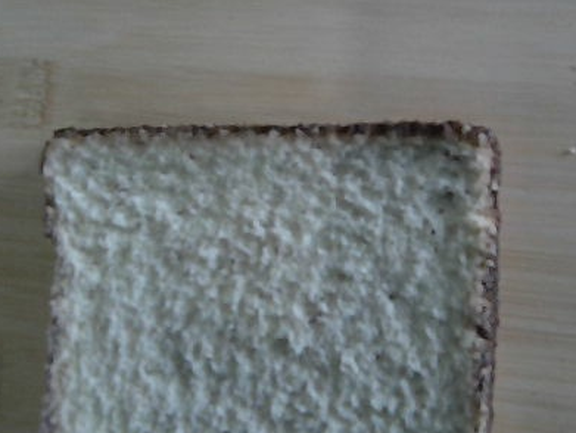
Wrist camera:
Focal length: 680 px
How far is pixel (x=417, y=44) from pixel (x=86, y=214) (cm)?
roughly 9.2 cm

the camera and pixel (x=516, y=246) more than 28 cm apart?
No.

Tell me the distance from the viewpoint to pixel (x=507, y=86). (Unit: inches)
6.3 in.

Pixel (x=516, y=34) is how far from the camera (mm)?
160 mm.

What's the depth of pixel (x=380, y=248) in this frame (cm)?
It's roughly 15.4 cm from the lens.

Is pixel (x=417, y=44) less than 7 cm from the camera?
No.

